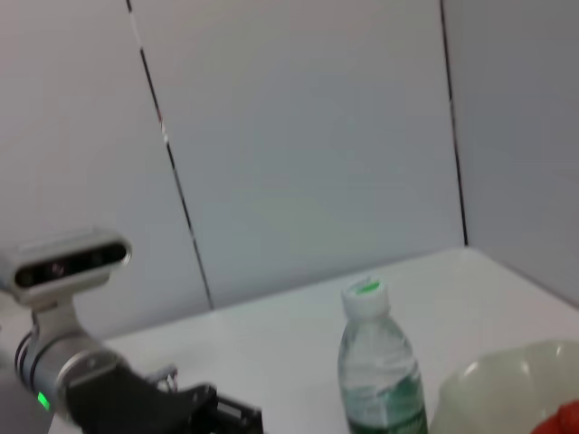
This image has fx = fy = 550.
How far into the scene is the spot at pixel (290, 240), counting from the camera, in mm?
813 mm
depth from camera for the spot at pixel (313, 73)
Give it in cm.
74.3 cm
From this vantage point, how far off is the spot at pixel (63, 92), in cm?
70.4 cm
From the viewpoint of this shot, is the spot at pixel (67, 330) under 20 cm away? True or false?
false
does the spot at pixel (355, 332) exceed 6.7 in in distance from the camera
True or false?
true
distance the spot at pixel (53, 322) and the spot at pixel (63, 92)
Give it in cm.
40.8 cm
